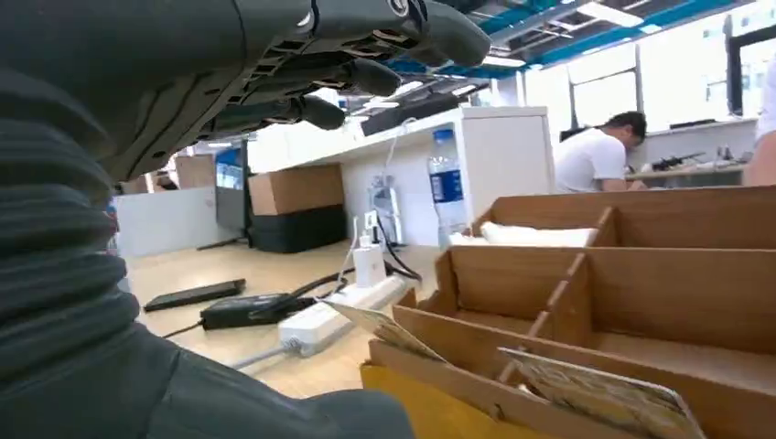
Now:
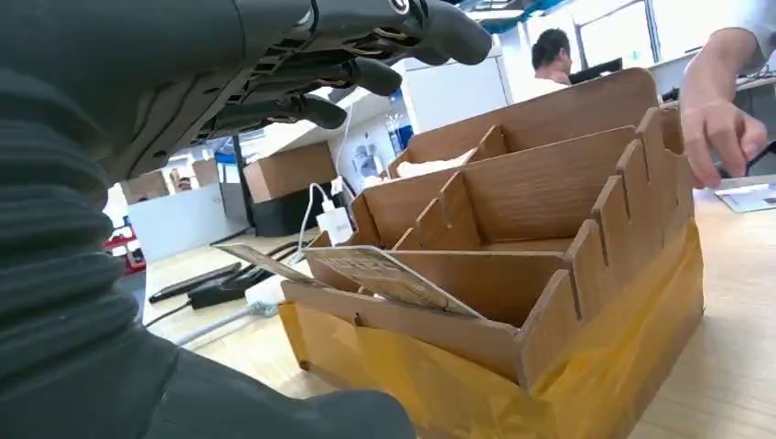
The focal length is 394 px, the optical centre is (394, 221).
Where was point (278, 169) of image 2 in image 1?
[289, 185]
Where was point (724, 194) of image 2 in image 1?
hidden
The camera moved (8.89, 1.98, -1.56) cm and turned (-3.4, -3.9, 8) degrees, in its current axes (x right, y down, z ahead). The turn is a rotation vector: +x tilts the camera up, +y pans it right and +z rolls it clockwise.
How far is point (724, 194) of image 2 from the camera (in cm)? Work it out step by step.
In image 1: hidden, so can't triangulate
Depth ~ 38.6 cm
